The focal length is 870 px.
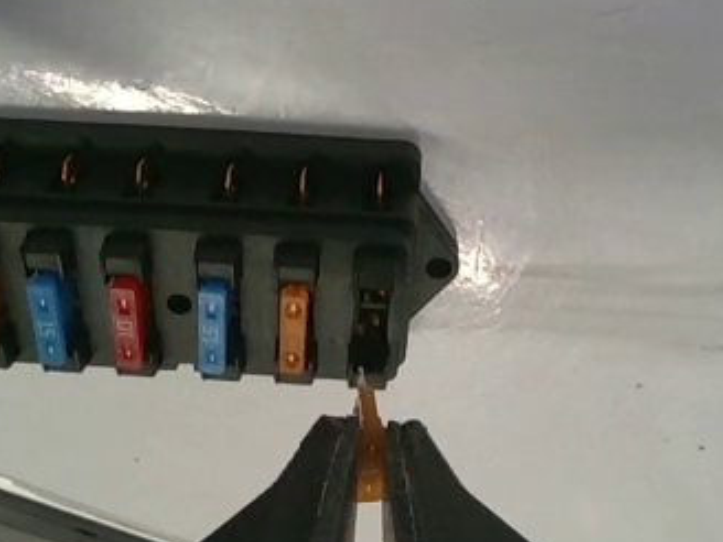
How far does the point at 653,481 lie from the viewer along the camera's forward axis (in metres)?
0.238

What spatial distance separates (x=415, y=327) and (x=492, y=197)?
4.0 cm

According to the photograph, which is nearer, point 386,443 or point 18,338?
point 386,443

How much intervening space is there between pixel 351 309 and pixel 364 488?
0.071m

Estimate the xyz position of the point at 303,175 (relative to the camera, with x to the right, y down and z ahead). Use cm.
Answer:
(-1.2, -1.9, 17.7)

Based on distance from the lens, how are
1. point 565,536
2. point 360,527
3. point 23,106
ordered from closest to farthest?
point 360,527 → point 23,106 → point 565,536

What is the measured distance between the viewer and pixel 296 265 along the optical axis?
0.538 feet

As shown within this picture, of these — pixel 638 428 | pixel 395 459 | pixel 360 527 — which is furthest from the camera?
pixel 638 428

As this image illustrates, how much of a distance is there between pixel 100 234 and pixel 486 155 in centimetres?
8.1

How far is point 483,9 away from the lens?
17.0 centimetres

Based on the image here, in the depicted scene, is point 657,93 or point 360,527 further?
point 657,93

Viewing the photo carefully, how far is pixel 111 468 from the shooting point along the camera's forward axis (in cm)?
24.6

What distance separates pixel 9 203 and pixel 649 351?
150 mm

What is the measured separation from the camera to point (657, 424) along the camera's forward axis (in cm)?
22.5

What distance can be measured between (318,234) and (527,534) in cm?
13.4

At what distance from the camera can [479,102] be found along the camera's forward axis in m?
0.180

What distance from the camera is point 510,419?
0.228 m

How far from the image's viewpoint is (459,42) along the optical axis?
174mm

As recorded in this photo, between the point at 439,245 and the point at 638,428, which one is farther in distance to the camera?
the point at 638,428

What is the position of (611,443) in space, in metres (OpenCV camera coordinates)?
(0.068, 0.047, 0.230)

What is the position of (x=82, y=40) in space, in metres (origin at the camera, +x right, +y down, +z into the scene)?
(-0.056, -0.046, 0.177)

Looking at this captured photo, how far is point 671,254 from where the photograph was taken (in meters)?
0.197

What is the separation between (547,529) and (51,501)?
14.9cm
